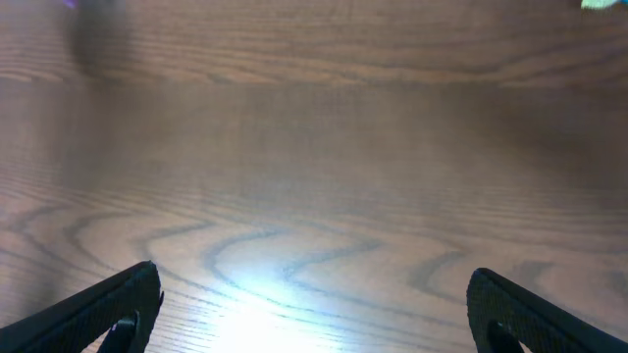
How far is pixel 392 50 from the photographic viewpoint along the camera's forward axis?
369 mm

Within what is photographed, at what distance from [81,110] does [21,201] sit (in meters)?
0.155

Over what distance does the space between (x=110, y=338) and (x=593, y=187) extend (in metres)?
0.392

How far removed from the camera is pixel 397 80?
0.361m

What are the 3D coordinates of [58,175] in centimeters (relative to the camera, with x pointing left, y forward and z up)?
(35.5, 44.3, 0.0)

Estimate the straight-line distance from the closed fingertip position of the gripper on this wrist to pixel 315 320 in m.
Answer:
0.270

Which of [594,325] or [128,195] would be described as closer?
[594,325]

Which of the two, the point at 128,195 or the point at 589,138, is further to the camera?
the point at 128,195

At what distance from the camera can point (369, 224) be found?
342 mm

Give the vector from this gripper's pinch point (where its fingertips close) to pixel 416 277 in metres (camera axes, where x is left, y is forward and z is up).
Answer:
(-0.108, 0.228, -0.069)

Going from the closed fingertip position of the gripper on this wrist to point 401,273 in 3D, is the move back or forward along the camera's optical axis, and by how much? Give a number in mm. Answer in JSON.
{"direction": "forward", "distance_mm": 232}

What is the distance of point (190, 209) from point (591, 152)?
1.423ft

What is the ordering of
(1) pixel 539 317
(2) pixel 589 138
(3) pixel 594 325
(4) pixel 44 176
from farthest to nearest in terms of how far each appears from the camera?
1. (4) pixel 44 176
2. (2) pixel 589 138
3. (3) pixel 594 325
4. (1) pixel 539 317

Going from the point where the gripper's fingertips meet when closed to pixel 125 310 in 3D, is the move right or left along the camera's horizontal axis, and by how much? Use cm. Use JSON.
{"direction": "left", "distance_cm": 4.6}

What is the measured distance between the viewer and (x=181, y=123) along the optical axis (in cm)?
41.3

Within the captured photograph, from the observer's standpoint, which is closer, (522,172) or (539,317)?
(539,317)

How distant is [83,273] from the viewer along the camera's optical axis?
407 mm

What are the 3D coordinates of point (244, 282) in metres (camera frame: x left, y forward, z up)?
(0.075, 0.360, -0.122)

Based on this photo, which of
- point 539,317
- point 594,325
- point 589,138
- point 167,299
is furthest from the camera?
point 167,299

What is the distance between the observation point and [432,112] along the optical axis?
1.139 feet

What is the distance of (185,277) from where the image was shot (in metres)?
0.377

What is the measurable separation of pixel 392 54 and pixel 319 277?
266 millimetres

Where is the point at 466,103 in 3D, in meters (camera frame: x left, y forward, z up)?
(-0.168, 0.341, 0.077)

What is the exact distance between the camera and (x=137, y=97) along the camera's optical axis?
435 mm

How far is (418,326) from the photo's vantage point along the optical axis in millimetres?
315

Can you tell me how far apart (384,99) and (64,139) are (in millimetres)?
446

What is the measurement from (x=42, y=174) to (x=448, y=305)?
55.2cm
